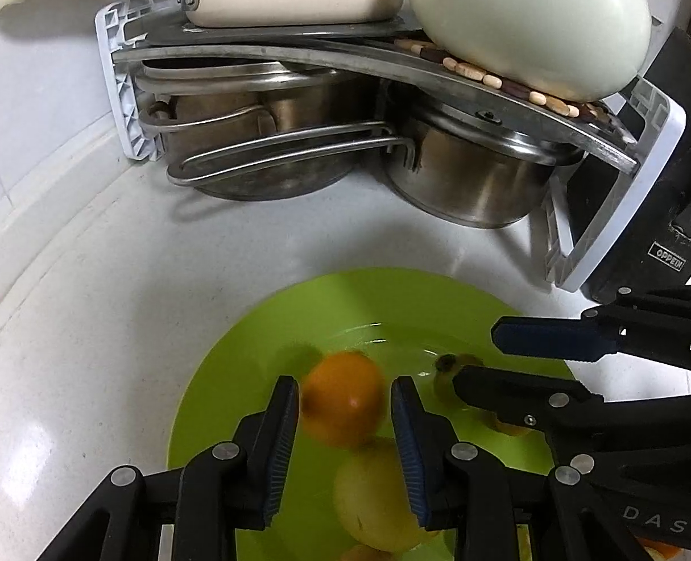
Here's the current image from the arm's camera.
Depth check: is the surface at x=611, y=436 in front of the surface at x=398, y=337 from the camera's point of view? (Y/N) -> Y
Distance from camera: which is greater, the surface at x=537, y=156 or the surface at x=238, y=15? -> the surface at x=537, y=156
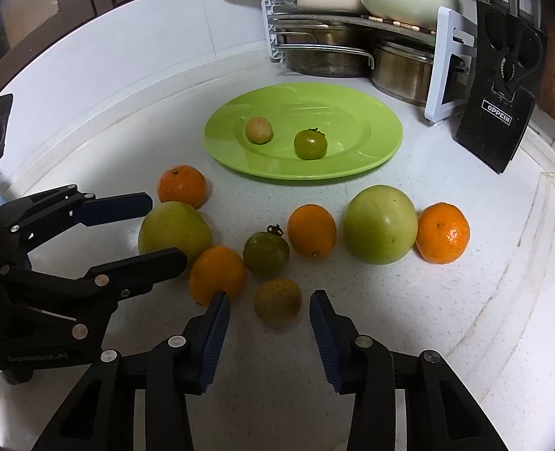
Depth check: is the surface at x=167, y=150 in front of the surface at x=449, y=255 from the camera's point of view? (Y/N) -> N
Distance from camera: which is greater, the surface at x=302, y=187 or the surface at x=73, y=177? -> the surface at x=73, y=177
